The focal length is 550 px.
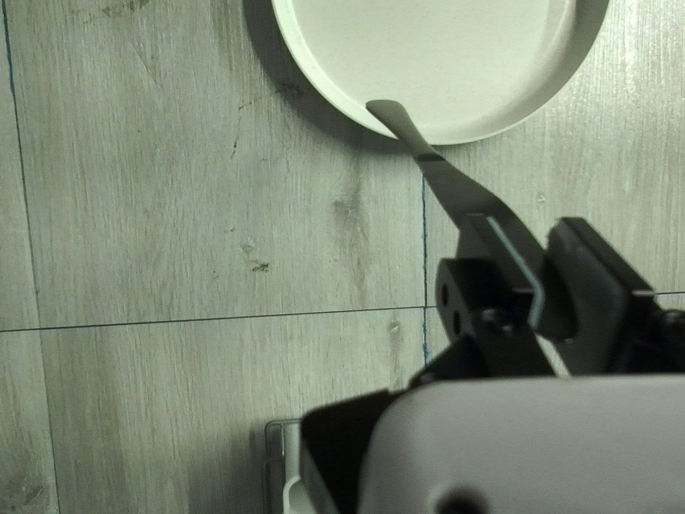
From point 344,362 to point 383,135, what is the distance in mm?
184

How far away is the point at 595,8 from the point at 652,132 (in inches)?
4.30

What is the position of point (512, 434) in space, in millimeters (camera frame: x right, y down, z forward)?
(22, 23, 75)

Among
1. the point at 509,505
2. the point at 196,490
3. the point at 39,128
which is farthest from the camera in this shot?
the point at 196,490

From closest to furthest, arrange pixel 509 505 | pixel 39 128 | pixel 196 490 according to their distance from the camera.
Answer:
pixel 509 505
pixel 39 128
pixel 196 490

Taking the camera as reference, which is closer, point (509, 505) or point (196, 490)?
point (509, 505)

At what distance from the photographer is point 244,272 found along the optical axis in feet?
1.425

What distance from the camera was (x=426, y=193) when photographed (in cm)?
44.4

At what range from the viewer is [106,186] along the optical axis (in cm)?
41.3

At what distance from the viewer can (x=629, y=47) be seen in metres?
0.449

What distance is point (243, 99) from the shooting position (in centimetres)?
41.7

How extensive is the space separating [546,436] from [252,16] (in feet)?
1.325

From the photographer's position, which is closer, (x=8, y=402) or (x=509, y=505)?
(x=509, y=505)

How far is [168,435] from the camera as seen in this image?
44.4 centimetres

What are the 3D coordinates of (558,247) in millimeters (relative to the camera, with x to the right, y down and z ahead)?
(56, -2, 150)

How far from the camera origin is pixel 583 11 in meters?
0.433

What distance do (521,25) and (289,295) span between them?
0.274m

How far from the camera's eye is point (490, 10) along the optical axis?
0.430 meters

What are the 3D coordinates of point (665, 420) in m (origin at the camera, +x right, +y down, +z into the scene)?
(0.044, 0.022, 0.078)

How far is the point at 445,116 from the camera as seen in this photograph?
0.433 m

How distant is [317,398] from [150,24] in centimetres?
31.9

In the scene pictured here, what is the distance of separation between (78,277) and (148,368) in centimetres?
9.1

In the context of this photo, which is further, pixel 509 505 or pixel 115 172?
pixel 115 172
